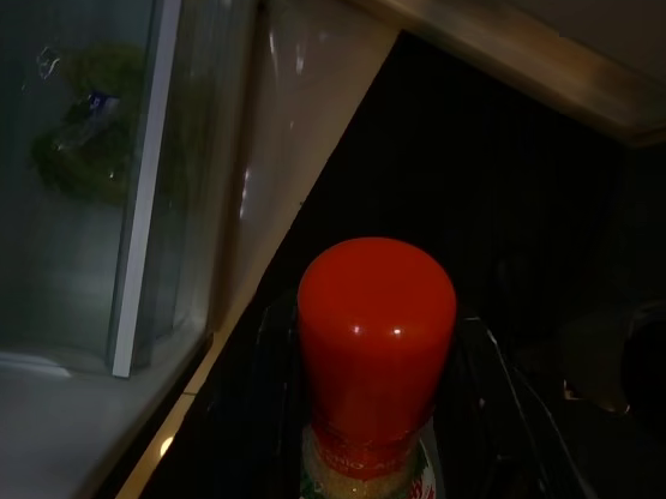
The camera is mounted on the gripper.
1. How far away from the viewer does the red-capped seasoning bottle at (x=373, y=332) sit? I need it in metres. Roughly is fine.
0.07 metres
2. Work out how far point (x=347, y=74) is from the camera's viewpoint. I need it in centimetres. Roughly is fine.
63 centimetres
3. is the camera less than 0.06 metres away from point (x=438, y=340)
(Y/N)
N
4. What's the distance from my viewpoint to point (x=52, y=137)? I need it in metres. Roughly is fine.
0.44 metres
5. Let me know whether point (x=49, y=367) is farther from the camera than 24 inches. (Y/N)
N
